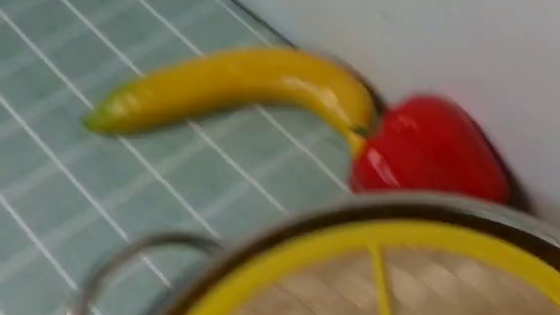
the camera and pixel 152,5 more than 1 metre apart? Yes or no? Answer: no
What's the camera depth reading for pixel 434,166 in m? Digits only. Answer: 0.459
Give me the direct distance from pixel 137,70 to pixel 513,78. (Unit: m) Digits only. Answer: 0.290
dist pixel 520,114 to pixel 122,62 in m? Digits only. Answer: 0.300
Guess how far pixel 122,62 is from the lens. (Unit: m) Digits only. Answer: 0.622
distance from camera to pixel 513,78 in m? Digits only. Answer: 0.414
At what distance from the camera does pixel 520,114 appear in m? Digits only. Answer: 0.430
